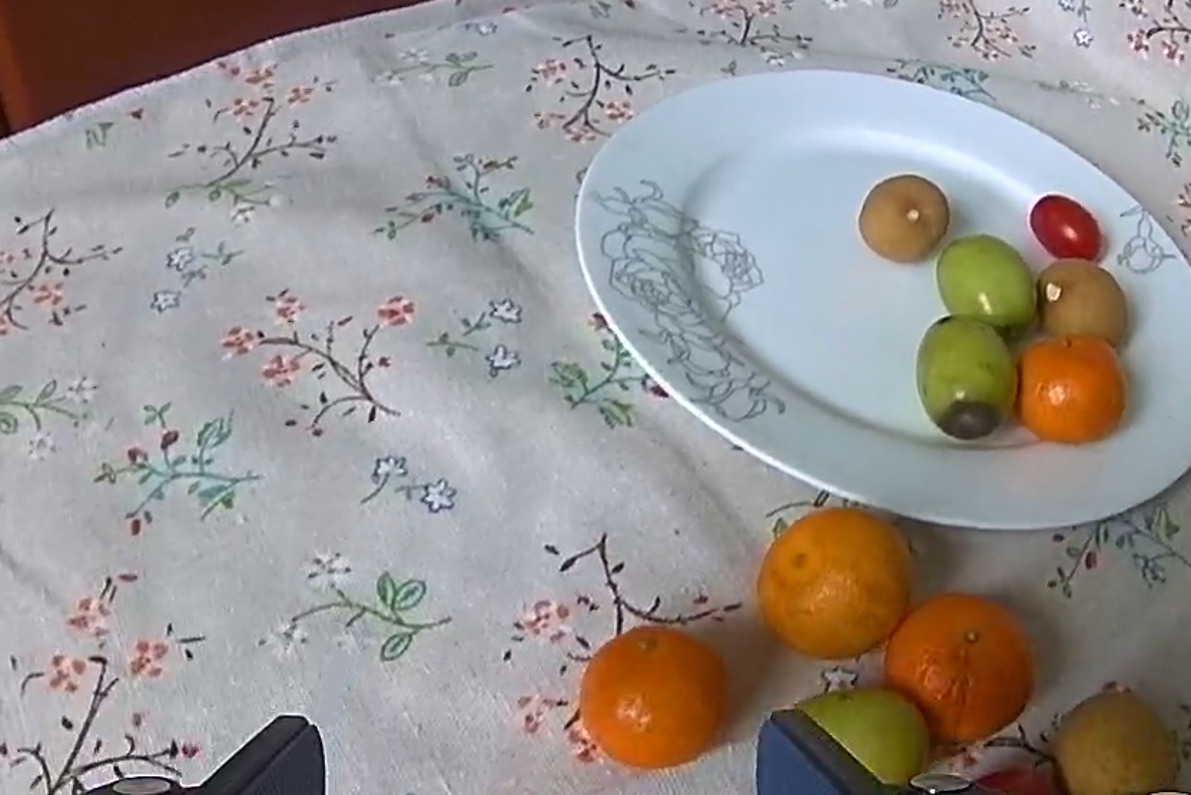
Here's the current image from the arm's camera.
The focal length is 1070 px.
In pixel coordinates where y counts downward from the top row, which of the cherry tomato seen at (1062, 228) or the orange seen at (832, 577) has the smaller y value? The cherry tomato
If a crop mistakenly cut the cherry tomato seen at (1062, 228) out of the photo, which half was kept, left or right? Left
Zoomed in at the top of this image and scrolling down, which of the orange seen at (832, 577) or the cherry tomato seen at (1062, 228) comes into view first? The cherry tomato
Suppose the orange seen at (832, 577) gets flicked horizontally so it crosses the whole picture before leaving. Does it go right or left? Left
If an outpainting tool extended the scene outward past the orange seen at (832, 577), away from the cherry tomato seen at (1062, 228), which border would grow, left or right? Left
